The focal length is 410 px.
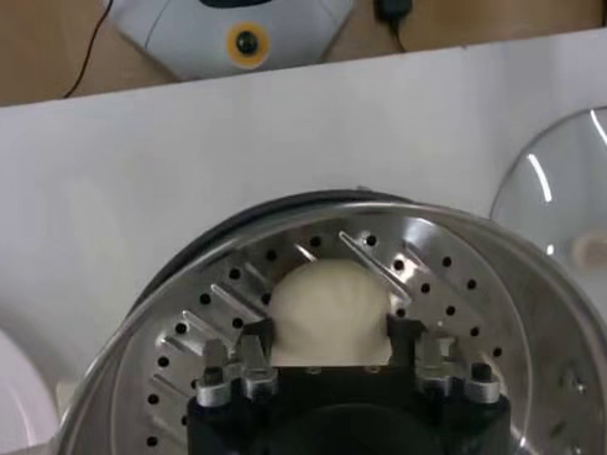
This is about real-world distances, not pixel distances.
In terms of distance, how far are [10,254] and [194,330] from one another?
0.759 feet

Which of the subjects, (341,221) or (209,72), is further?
(209,72)

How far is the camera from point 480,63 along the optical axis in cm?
41.2

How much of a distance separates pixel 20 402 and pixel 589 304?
447 mm

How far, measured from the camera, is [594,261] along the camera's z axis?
1.334ft

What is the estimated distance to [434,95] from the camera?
408 millimetres

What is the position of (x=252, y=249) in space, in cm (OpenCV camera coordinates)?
(-3.0, 1.3, 24.1)

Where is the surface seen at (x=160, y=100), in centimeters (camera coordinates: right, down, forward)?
(-12.8, -11.3, 37.0)

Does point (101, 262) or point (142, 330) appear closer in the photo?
point (142, 330)

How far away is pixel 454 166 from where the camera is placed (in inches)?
16.48

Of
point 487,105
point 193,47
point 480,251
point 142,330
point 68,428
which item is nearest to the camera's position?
point 68,428

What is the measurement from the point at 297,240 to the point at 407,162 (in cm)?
21.1

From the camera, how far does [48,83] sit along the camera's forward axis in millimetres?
1002

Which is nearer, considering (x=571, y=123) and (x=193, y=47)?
(x=571, y=123)

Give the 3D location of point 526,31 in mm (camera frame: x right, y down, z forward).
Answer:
(617, -542, 1111)

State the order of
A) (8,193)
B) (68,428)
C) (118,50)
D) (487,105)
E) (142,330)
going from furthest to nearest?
(118,50) > (487,105) > (8,193) > (142,330) > (68,428)

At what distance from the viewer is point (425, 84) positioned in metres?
0.406

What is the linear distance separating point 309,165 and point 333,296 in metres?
0.190

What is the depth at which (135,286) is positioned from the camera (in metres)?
0.381

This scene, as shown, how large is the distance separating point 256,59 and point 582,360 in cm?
80.1

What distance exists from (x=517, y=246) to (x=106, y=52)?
108.5 cm

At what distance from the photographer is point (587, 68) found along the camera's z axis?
16.90 inches

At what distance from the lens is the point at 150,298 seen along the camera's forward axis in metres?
0.169
